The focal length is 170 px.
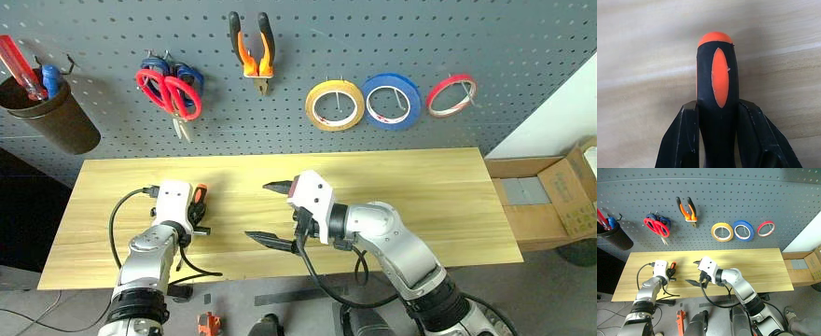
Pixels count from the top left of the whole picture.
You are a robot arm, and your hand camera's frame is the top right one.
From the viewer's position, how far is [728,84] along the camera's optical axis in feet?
0.295

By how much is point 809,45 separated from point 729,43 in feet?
0.220

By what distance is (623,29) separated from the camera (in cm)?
15.1

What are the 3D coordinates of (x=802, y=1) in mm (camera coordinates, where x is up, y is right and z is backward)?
(66, 74, -140)

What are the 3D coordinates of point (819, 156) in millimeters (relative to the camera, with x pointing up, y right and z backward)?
(-43, 64, -100)

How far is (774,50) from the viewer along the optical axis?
0.419 ft

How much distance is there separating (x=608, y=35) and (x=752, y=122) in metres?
0.145

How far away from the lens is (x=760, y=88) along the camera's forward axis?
0.118 m

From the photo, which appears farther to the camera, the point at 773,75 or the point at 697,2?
the point at 697,2

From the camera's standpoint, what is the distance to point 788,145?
0.217 ft

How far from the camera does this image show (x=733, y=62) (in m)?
0.095

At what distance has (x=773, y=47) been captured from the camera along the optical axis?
12.9 cm

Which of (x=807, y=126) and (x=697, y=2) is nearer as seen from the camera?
(x=807, y=126)

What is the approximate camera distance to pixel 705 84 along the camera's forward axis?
3.62 inches

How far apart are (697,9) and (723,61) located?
0.258 feet

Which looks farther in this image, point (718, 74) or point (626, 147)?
point (626, 147)

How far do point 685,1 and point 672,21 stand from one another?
0.022 m
